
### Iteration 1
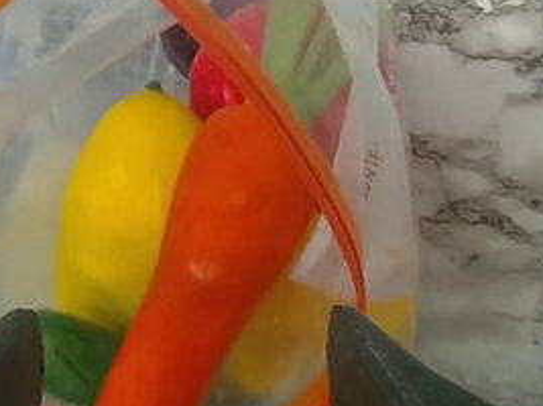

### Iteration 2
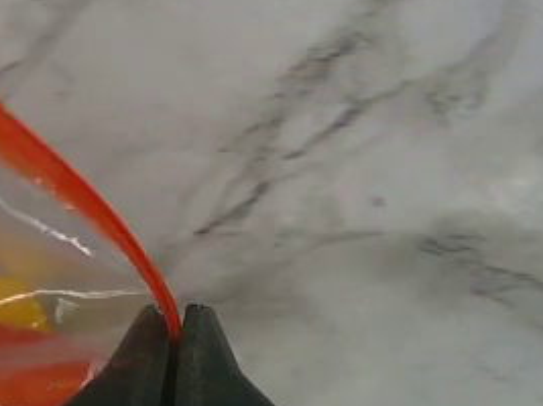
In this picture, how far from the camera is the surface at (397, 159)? 26.7 centimetres
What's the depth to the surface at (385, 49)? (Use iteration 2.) 27.0 centimetres
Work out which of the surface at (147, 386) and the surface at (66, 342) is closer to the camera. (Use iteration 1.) The surface at (147, 386)
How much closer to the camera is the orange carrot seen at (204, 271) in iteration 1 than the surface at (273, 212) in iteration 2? 5.8 centimetres
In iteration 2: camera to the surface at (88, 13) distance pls 29.1 centimetres
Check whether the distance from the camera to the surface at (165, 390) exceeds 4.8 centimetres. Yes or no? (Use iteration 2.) Yes
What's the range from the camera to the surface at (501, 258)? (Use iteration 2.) 25.9 centimetres
